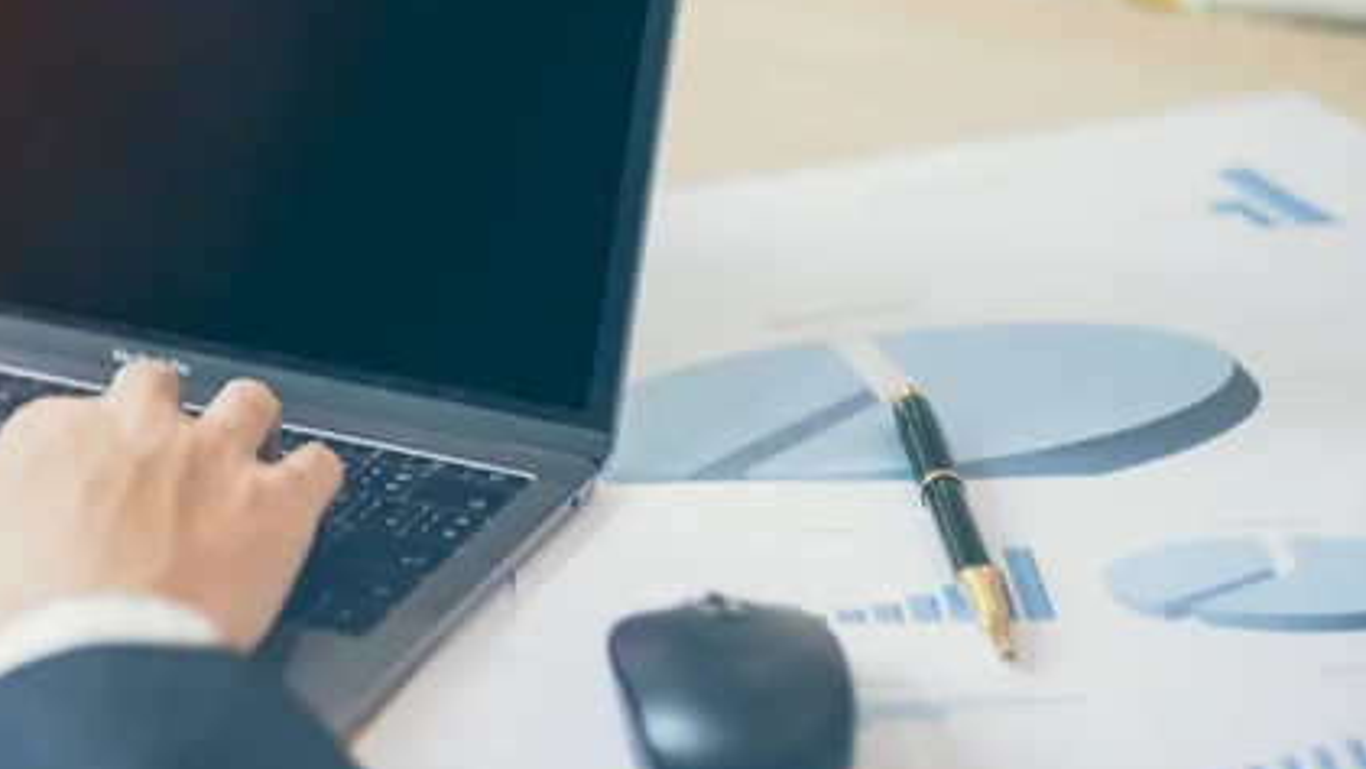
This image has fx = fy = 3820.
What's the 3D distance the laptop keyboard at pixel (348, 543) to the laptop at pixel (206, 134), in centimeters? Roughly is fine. 17 cm.
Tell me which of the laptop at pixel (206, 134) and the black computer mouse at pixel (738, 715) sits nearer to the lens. The black computer mouse.
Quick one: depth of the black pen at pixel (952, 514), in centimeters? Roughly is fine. 114 cm.
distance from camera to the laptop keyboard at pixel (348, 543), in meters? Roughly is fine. 1.12 m.
